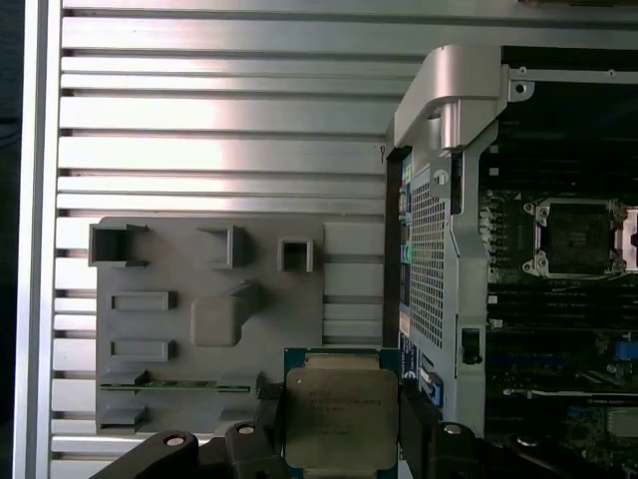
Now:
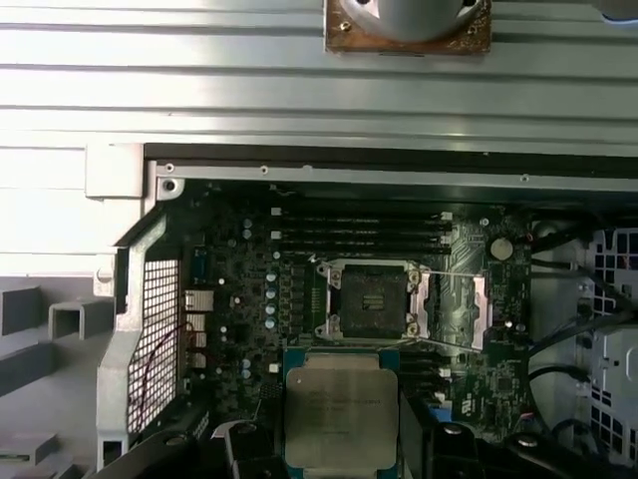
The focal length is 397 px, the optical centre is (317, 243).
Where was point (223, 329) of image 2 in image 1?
hidden
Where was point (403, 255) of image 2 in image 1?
[605, 195]
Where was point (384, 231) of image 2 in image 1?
[587, 171]
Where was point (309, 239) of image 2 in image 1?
[515, 178]
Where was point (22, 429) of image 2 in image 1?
[229, 366]
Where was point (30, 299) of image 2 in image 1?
[242, 237]
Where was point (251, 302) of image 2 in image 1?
hidden
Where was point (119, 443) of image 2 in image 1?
[476, 331]
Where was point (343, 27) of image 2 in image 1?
out of view
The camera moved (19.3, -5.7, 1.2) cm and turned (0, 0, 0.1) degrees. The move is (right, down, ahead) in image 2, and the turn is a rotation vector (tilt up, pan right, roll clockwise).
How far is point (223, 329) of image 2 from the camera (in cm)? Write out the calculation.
Match in image 1: hidden, so can't triangulate
Estimated depth ≈ 34.4 cm
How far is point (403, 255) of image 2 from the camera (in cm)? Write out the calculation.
Match in image 1: (605, 195)
Lens distortion: small
With the camera's turn undone = (605, 195) rotated by (0, 0, -0.1) degrees = (605, 194)
Parallax in x = 605 − 403 = 202 px
Pixels from centre = 605 − 317 = 288 px
Depth = (focal length × move right − pixels from centre × move ahead) / parallax = (397 × 19.3 − 288 × 1.2) / 202 = (7662.1 − 345.6) / 202 = 7316.5 / 202 = 36.2 cm
